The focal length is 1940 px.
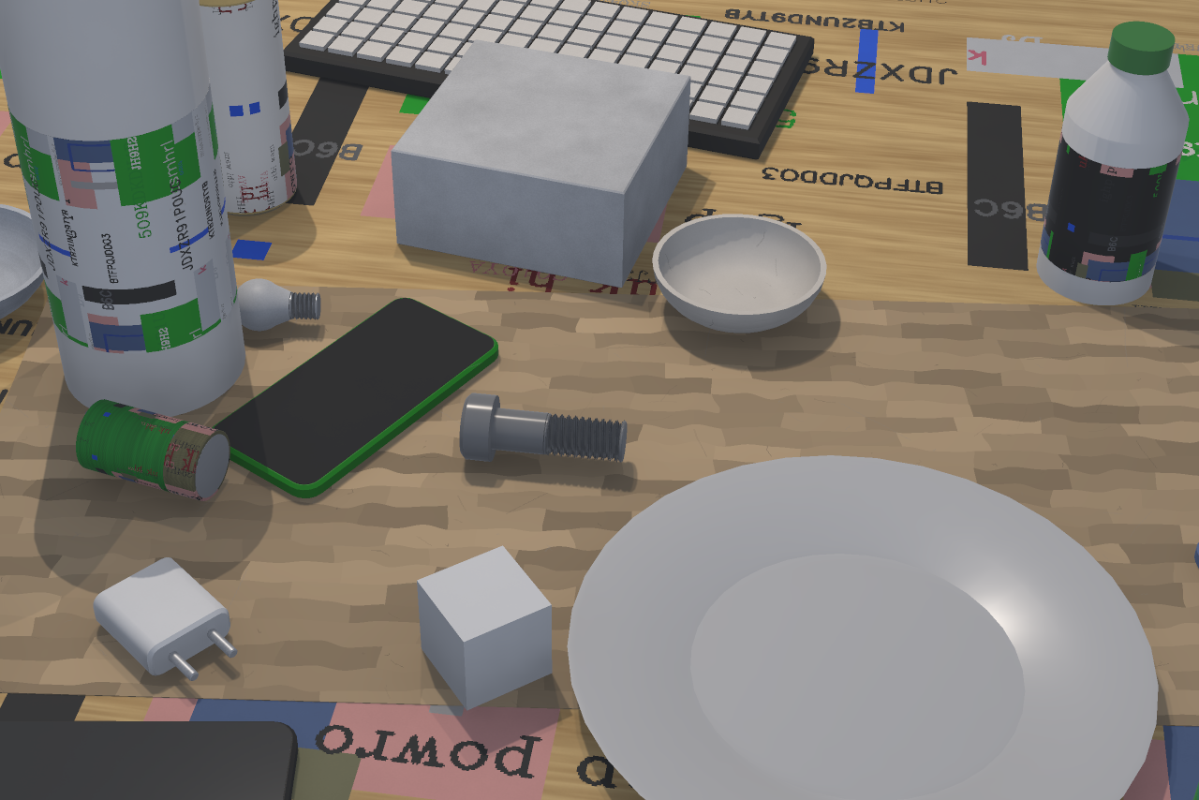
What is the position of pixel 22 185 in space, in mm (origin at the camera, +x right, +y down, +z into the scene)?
(-322, -119, 1083)

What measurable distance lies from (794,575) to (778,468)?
0.057 metres

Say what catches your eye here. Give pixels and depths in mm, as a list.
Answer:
- bottle (1115, 172): 957 mm
- keyboard (441, 31): 1196 mm

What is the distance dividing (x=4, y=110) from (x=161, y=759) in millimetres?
530

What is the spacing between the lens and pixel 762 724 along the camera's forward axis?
0.778 metres

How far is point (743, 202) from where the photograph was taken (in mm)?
1078

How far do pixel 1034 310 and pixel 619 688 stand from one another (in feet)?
1.150

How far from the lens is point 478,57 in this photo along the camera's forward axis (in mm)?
1080

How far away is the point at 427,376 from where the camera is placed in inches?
37.07

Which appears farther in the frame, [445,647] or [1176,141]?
[1176,141]

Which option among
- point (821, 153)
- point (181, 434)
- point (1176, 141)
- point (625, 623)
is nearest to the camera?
point (625, 623)

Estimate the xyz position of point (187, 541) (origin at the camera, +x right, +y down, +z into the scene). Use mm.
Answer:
(-183, 63, 862)

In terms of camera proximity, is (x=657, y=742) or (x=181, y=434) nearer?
(x=657, y=742)

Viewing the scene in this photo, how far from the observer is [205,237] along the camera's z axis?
887 mm

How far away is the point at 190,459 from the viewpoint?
861mm

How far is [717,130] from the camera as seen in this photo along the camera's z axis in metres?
1.110

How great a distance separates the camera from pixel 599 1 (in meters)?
1.228

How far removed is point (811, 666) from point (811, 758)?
0.049 m
